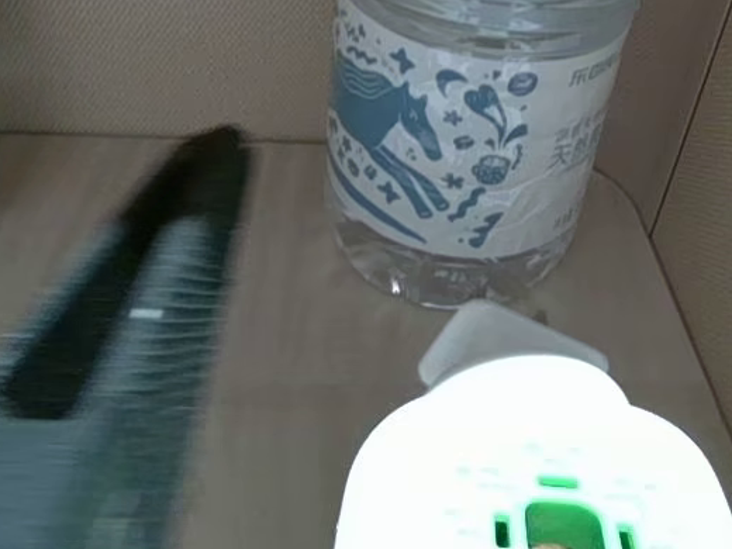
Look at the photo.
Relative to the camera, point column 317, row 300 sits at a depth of 25 centimetres.
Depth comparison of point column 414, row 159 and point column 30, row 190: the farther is point column 30, row 190.
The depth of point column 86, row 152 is 27 centimetres.
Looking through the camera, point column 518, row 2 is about 17 centimetres away.
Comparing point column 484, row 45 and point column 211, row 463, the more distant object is point column 211, row 463.
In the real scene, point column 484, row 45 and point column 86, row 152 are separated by 14 centimetres, point to point.
